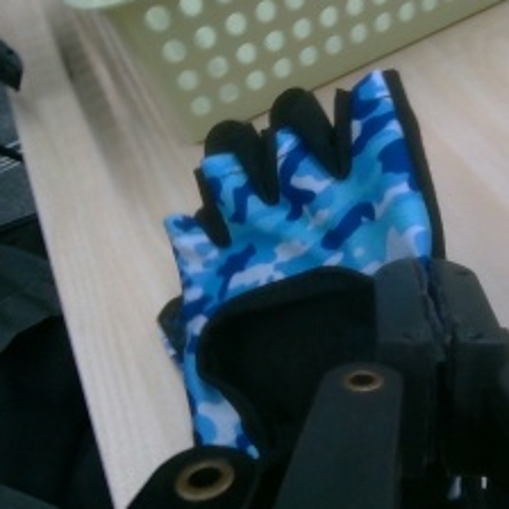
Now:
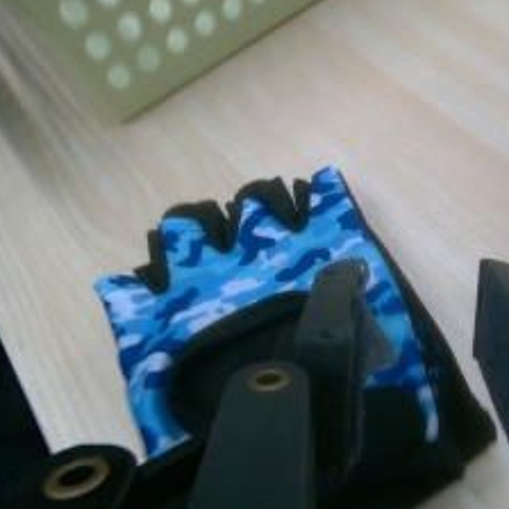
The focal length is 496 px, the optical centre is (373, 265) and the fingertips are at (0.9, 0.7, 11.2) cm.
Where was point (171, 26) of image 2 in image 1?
[253, 66]
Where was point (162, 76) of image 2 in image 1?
[236, 108]
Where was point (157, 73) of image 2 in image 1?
[233, 106]
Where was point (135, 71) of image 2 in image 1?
[215, 101]
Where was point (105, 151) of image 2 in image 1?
[178, 166]
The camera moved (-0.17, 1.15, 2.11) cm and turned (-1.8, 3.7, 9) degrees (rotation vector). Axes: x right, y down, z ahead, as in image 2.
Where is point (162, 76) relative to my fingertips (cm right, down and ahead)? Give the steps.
Same point in image 1: (236, 108)
Lens distortion: small
With the camera's turn undone = (236, 108) rotated by (1.8, -3.7, -9) degrees = (174, 114)
Disparity in y = 114 - 76 = 38 px
Pixels from centre = 114 - 265 = -151 px
Depth = (focal length * move down - pixels from centre * move ahead) / disparity = (496 * 1.15 - (-151) * 2.11) / 38 = (570.4 - (-318.61)) / 38 = 889.01 / 38 = 23.4 cm
Right of the camera ~ -10.1 cm
Down from the camera ~ -9.0 cm
From the fingertips = (right, down, depth) - fingertips = (-10.1, -9.0, 23.4) - (0.9, 0.7, 11.2) = (-11.0, -9.7, 12.2) cm
Between the fingers? no
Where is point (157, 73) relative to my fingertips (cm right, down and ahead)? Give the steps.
Same point in image 1: (233, 106)
Lens distortion: small
With the camera's turn undone = (233, 106) rotated by (1.8, -3.7, -9) degrees = (171, 112)
Disparity in y = 112 - 73 = 39 px
Pixels from centre = 112 - 265 = -153 px
Depth = (focal length * move down - pixels from centre * move ahead) / disparity = (496 * 1.15 - (-153) * 2.11) / 39 = (570.4 - (-322.83)) / 39 = 893.23 / 39 = 22.9 cm
Right of the camera = (x - centre x) * depth / focal length = (157 - 373) * 22.9 / 496 = -10.0 cm
Down from the camera = (y - centre y) * depth / focal length = (73 - 265) * 22.9 / 496 = -8.9 cm
From the fingertips = (right, down, depth) - fingertips = (-10.0, -8.9, 22.9) - (0.9, 0.7, 11.2) = (-10.9, -9.6, 11.7) cm
Between the fingers? no
